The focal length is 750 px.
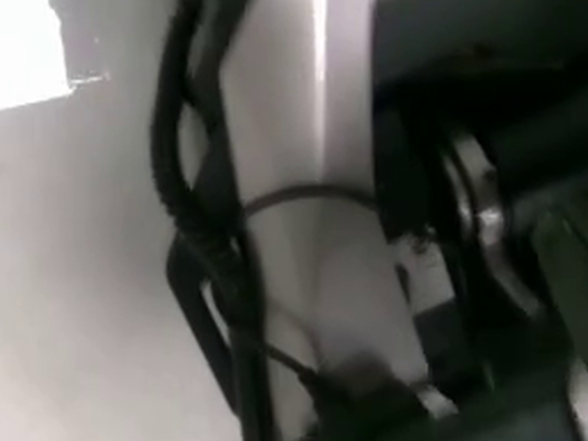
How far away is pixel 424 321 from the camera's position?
55.8 cm

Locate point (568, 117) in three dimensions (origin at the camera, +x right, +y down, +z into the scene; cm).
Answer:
(18.9, -7.1, 55.5)

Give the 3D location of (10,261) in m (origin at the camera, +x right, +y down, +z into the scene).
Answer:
(-0.270, 0.039, 0.678)

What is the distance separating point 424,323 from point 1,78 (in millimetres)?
398

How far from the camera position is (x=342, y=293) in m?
0.50

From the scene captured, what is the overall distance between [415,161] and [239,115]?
0.13 metres

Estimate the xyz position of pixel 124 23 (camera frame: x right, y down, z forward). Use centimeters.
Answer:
(-14.4, -16.4, 62.4)

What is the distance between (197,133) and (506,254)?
0.784 ft

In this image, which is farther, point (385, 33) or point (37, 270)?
point (37, 270)

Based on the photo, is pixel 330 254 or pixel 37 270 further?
pixel 37 270

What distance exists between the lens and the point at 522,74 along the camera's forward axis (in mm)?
534

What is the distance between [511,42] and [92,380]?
1.679 ft

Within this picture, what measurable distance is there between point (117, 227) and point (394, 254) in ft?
0.95

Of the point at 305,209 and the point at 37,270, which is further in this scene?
the point at 37,270

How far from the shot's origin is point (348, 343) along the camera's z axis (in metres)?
0.51

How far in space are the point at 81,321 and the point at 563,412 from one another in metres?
0.56

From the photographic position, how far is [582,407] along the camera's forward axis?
25.2 cm

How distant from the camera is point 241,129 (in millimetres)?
486

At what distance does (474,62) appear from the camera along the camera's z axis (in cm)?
50.7

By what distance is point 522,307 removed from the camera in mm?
564

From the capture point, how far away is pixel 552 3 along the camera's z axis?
503 mm
